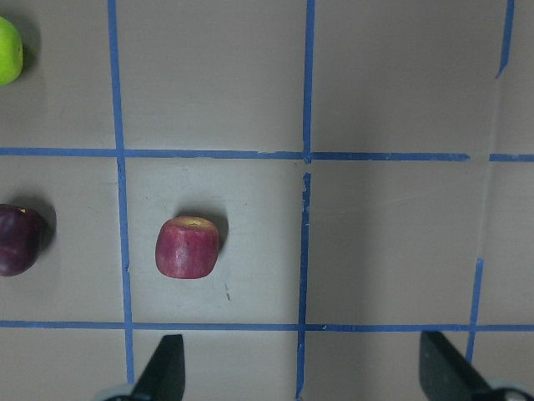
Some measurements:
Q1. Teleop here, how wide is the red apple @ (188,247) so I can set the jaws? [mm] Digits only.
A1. 73

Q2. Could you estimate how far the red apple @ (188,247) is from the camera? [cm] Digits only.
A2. 45.1

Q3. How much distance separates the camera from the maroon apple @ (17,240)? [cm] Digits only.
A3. 46.8

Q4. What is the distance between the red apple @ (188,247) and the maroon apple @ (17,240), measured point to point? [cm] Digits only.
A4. 21.2

